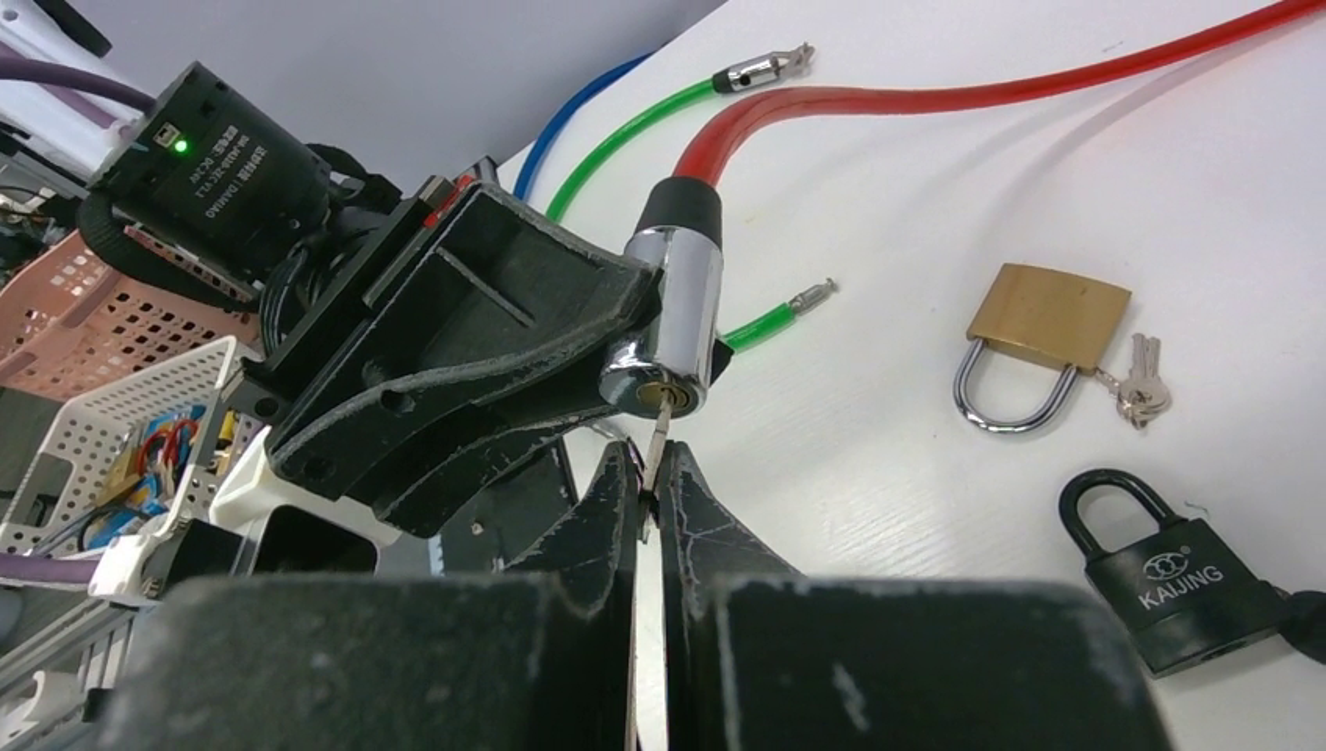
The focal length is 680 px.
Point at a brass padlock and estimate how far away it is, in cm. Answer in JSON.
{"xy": [1046, 319], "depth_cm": 36.5}
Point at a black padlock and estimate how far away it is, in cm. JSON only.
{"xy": [1181, 590], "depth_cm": 27.7}
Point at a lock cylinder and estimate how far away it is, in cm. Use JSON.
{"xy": [660, 359], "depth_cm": 14.2}
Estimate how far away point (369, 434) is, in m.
0.184
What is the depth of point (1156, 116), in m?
0.404
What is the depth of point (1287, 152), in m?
0.359
